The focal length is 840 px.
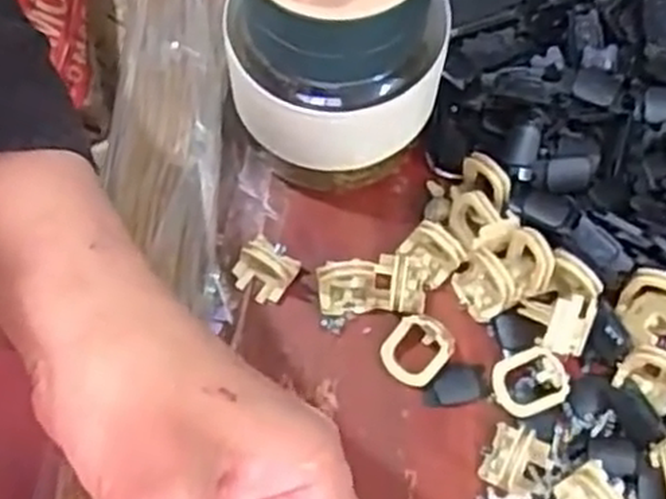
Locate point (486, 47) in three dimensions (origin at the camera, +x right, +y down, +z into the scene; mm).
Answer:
(61, -82, 342)

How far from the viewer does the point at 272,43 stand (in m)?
0.27

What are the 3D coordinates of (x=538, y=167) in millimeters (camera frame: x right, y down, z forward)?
(76, -31, 316)

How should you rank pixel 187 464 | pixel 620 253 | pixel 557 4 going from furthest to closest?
pixel 557 4, pixel 620 253, pixel 187 464

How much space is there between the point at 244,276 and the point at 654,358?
0.494 ft

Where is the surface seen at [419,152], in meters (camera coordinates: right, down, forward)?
(0.034, -0.039, 0.341)

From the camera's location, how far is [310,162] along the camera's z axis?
1.010 ft

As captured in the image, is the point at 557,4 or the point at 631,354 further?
the point at 557,4

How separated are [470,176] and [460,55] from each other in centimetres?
5.1

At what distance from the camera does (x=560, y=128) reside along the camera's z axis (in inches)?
12.60

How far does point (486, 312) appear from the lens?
1.047 feet

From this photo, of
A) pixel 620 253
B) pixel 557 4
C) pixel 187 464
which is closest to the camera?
pixel 187 464

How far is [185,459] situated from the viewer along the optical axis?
0.19 metres

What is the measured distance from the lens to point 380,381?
1.029 feet

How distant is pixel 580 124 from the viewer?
1.050ft

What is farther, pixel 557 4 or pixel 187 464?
pixel 557 4

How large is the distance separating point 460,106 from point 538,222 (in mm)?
56

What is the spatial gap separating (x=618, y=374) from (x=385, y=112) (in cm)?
12.8

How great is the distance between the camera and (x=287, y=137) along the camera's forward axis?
0.972ft

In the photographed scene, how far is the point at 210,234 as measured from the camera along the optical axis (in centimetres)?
31.6

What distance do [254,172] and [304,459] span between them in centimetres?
16.0

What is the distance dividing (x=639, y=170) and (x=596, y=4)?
2.70 inches

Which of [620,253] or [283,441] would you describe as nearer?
[283,441]
